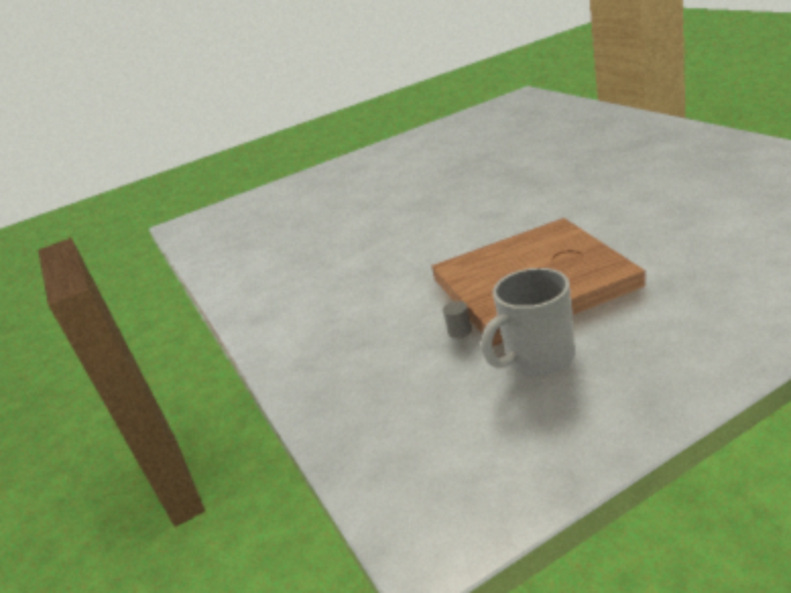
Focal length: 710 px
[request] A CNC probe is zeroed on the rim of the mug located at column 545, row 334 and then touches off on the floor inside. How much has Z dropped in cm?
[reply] 7.5
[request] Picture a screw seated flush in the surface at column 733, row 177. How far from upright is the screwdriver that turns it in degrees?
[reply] 0
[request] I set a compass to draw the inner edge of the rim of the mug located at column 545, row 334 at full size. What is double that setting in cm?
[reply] 6.4
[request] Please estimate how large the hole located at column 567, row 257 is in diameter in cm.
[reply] 3.5
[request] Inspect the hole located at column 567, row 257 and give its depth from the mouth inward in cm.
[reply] 0.3
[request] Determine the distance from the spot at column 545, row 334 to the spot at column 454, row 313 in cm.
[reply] 12.3
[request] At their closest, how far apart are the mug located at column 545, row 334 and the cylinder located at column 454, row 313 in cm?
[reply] 5.4
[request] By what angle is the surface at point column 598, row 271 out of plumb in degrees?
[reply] 90
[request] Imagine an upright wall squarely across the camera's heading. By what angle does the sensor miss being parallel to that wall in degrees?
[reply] 29
